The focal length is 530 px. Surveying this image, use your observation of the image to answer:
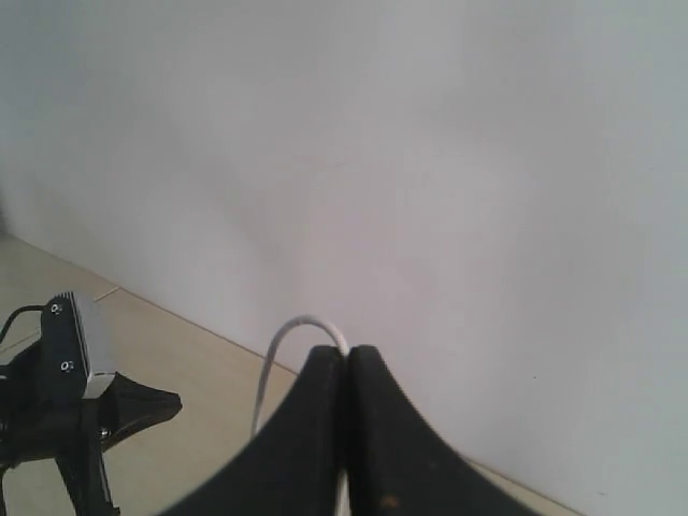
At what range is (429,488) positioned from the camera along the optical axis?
6.7cm

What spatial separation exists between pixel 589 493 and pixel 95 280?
92.7cm

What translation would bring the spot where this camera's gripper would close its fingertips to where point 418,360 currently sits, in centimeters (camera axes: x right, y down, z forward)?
(9.6, 12.3, 54.2)

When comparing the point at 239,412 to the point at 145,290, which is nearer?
the point at 239,412

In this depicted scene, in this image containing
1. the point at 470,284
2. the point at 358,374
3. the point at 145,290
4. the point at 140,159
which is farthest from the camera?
the point at 145,290

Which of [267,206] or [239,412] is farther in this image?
[239,412]

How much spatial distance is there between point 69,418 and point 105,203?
646 millimetres

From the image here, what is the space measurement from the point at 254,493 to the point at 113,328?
96.3cm

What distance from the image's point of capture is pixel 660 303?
466 millimetres

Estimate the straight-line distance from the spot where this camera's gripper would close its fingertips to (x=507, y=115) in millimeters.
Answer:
408

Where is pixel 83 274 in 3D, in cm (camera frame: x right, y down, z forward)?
(-52.9, 7.8, 109.2)

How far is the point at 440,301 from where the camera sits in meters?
0.60

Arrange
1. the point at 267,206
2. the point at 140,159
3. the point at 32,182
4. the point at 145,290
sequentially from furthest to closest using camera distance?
the point at 32,182 > the point at 145,290 > the point at 140,159 > the point at 267,206

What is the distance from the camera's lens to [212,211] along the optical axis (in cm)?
77.7

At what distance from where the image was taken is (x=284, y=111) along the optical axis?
2.032 feet

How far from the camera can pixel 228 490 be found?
2.56 inches

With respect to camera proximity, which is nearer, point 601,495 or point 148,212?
point 601,495

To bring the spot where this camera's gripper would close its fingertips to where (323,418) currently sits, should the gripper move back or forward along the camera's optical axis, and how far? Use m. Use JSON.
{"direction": "back", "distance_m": 0.035}

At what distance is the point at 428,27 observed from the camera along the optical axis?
48.3 centimetres

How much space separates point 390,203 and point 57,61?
2.005 ft

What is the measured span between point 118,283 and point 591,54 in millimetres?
914

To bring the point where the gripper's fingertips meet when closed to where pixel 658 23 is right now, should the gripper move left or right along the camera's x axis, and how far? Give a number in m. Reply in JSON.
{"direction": "right", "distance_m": 0.229}

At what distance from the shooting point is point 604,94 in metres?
0.42

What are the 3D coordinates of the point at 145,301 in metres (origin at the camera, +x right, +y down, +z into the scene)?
(-0.370, 0.122, 1.004)

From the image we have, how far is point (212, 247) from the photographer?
81.6cm

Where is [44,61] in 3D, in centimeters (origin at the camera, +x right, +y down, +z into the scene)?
(-47.9, -28.2, 86.2)

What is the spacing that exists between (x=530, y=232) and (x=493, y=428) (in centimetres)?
26.7
